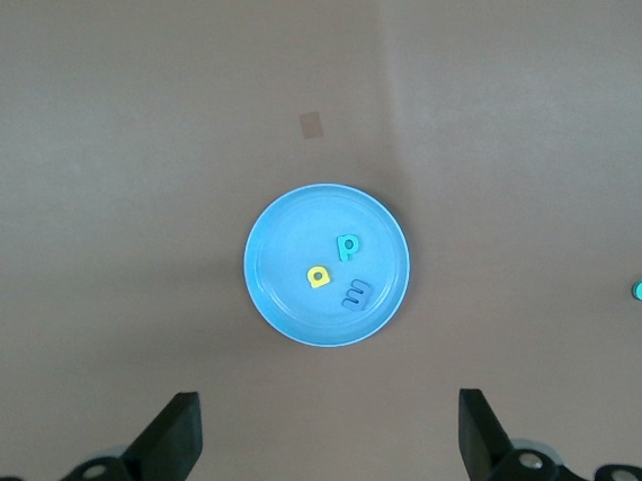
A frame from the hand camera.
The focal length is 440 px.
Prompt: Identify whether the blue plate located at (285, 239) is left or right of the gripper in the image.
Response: Left

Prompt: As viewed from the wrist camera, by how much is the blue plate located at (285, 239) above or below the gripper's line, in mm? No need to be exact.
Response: 22 mm up

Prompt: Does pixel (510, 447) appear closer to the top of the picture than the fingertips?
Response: No

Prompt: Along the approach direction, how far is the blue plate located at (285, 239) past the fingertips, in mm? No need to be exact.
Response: 374 mm

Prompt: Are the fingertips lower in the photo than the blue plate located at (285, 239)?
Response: Yes

